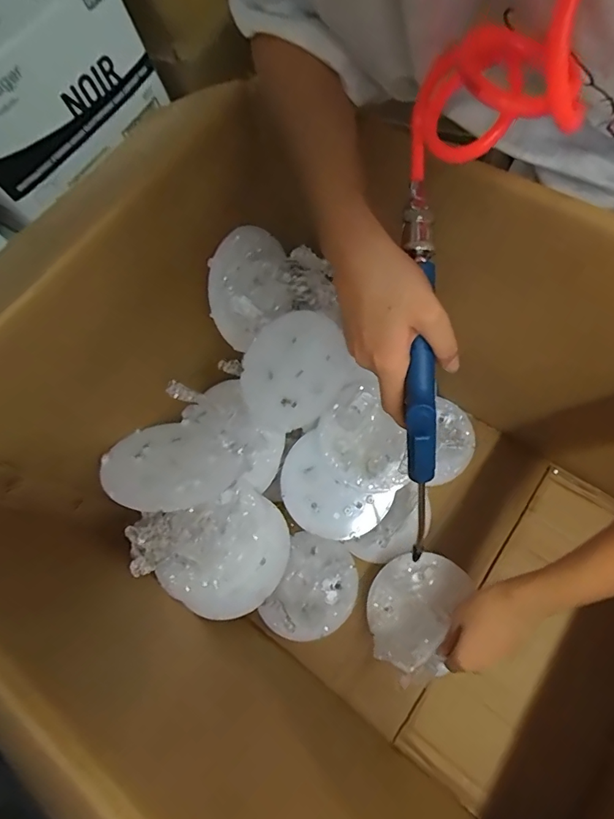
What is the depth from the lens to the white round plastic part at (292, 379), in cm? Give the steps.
Edges: (331, 319), (257, 420)
True size across the line of sight ≈ 13.4 cm
Size in pixels = √((331 - 257)² + (420 - 319)²) = 125 px
Focal length ≈ 470 px
Distance = focal length × true size / size in pixels = 470 × 13.4 / 125 = 50.4 cm
